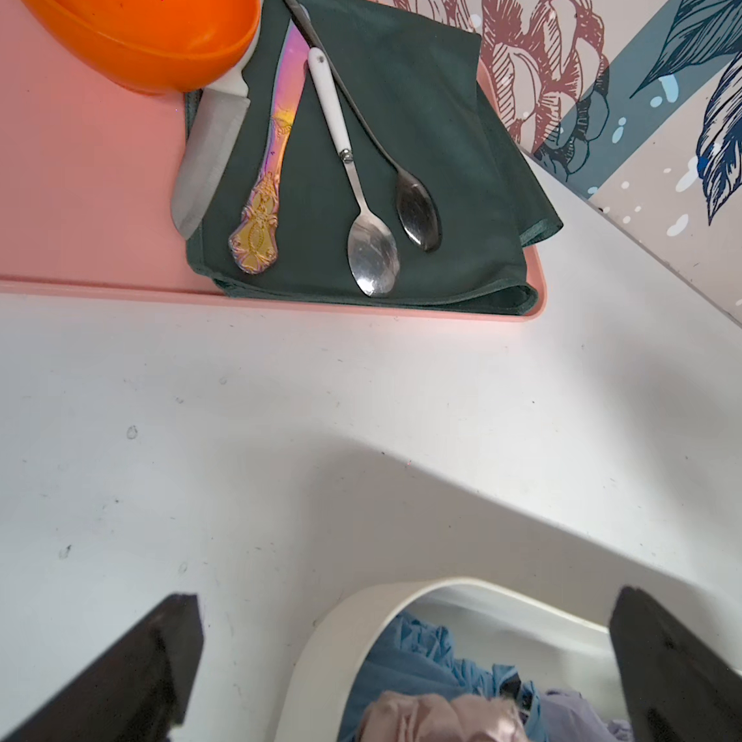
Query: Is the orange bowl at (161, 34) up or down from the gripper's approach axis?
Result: Up
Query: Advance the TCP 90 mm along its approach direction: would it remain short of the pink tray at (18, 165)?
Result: Yes
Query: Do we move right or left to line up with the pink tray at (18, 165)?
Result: Left
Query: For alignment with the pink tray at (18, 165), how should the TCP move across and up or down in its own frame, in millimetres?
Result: Left 180 mm, up 73 mm
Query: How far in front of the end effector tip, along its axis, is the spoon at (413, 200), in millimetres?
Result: 264 mm
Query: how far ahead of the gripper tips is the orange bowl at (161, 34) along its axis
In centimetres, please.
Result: 21.9 cm
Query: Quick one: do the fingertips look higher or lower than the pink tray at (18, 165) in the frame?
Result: Lower
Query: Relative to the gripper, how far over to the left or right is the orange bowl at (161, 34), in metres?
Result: Left 0.131 m
